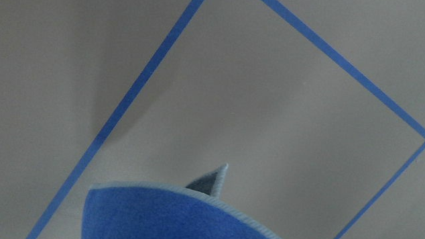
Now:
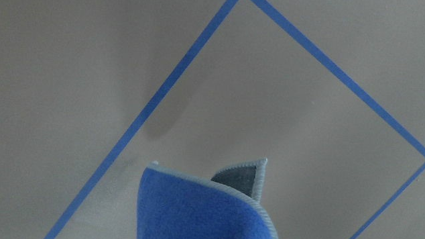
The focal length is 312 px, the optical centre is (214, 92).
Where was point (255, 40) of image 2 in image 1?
[240, 19]
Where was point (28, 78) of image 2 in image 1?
[3, 67]
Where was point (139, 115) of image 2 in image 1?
[122, 101]
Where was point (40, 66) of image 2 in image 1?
[14, 53]
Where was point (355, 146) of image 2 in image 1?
[350, 128]
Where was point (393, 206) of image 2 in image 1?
[392, 189]
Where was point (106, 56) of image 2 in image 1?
[83, 40]
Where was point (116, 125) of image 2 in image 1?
[98, 113]
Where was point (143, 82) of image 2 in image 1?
[123, 67]
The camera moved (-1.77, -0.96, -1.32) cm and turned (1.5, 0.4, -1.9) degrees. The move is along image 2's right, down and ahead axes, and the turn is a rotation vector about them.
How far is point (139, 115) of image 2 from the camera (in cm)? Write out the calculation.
Same point in image 1: (122, 101)
Lens distortion: small
Corrected for the turn = (122, 101) rotated by (-1.5, -0.4, 1.9) degrees = (119, 106)
Disparity in x = 119 − 139 = -20 px
Pixels from centre = 119 − 214 = -95 px
Depth = (focal length × move right − pixels from centre × move ahead) ÷ disparity = (312 × (-1.77) − (-95) × (-1.32)) ÷ (-20) = (-552.24 − 125.4) ÷ (-20) = -677.64 ÷ (-20) = 33.9 cm
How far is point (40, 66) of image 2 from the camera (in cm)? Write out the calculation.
Same point in image 1: (14, 53)
Lens distortion: small
Corrected for the turn = (14, 53) rotated by (-1.5, -0.4, 1.9) degrees = (13, 54)
Disparity in x = 13 − 40 = -27 px
Pixels from centre = 13 − 214 = -201 px
Depth = (focal length × move right − pixels from centre × move ahead) ÷ disparity = (312 × (-1.77) − (-201) × (-1.32)) ÷ (-27) = (-552.24 − 265.32) ÷ (-27) = -817.56 ÷ (-27) = 30.3 cm
